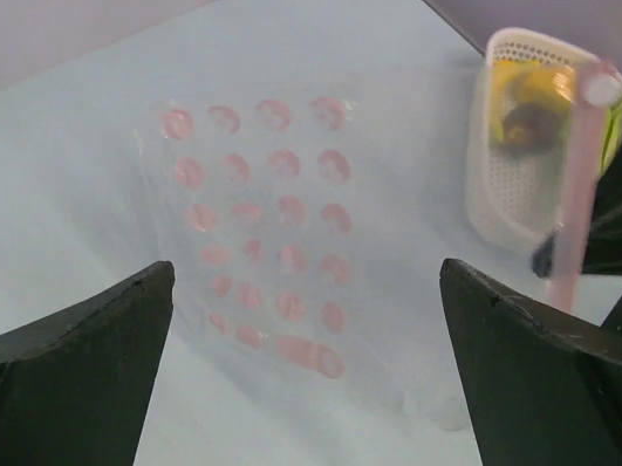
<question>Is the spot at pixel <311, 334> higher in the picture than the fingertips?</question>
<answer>no</answer>
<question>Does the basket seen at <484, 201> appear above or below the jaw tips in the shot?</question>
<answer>above</answer>
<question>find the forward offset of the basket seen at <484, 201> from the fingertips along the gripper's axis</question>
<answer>27.0 centimetres</answer>
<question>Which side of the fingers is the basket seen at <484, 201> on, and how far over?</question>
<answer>right by 21.3 centimetres</answer>
